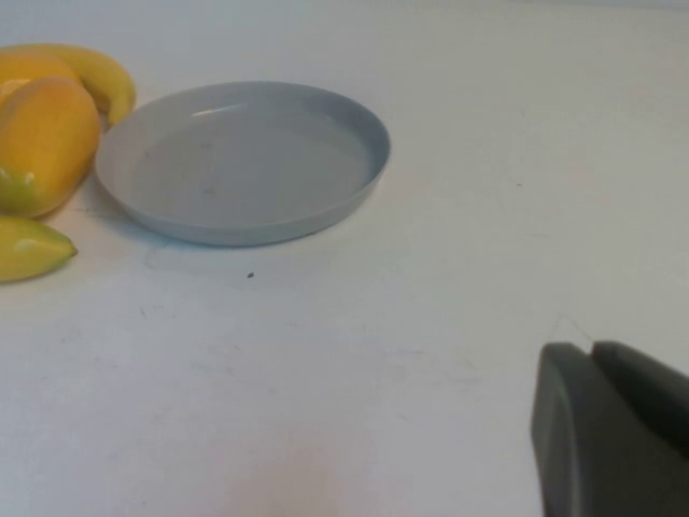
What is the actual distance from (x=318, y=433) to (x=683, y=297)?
219mm

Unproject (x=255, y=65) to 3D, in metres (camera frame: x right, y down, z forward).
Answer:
(-0.079, -0.189, 0.598)

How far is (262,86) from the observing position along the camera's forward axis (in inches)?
20.63

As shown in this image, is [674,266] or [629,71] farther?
[629,71]

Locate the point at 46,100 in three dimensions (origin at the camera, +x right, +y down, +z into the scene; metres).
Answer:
(-0.194, -0.113, 0.432)

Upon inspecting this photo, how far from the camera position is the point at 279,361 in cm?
32.3

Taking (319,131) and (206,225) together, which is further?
(319,131)

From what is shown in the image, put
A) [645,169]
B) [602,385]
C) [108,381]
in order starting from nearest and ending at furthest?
[602,385], [108,381], [645,169]

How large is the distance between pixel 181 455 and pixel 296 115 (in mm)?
309

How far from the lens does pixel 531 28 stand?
67.9 centimetres

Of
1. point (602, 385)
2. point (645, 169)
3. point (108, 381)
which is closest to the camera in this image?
point (602, 385)

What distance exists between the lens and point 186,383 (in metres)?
0.311

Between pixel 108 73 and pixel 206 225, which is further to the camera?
pixel 108 73

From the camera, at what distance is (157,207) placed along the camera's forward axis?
0.419 meters

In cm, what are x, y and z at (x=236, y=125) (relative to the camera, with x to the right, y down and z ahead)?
(-8.1, -11.3, 50.2)

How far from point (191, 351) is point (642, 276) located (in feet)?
0.834

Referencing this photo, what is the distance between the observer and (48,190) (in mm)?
387

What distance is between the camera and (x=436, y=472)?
27.6 centimetres

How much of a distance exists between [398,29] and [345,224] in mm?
347

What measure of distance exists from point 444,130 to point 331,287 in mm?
204

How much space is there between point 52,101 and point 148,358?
213 millimetres

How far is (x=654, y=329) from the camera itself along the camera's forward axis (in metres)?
0.344

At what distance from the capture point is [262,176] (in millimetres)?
448
